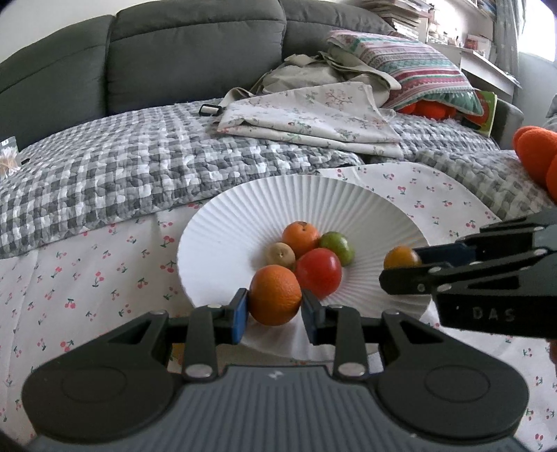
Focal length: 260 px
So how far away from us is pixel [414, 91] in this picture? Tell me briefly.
Relative to the camera, pixel [414, 91] sits at a depth of 458 millimetres.
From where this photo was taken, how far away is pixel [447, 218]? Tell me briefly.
Along the camera's viewing axis, pixel [447, 218] is 275 millimetres out.
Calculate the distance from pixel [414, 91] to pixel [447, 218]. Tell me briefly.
A string stretched from pixel [414, 91] to pixel [447, 218] would measure 366 millimetres.
